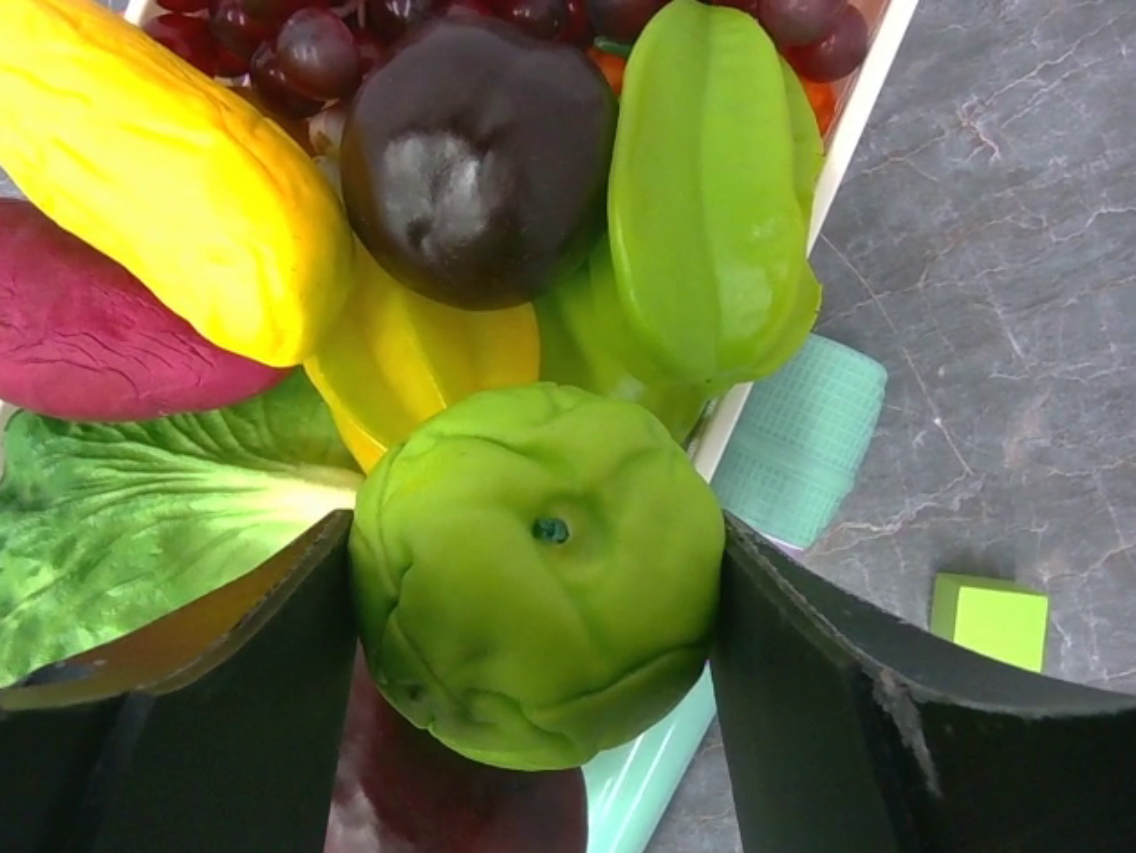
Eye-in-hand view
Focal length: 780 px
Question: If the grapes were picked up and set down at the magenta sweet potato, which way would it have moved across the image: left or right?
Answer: left

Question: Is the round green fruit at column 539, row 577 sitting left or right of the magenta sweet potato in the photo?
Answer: right

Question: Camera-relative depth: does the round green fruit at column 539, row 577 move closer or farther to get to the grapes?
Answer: farther

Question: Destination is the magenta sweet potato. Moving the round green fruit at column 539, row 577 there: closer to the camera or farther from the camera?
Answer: farther

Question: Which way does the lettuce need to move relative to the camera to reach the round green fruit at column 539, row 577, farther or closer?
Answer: closer

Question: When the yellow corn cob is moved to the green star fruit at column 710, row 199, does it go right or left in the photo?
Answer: right

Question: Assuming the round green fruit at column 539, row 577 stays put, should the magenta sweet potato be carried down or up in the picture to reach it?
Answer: down

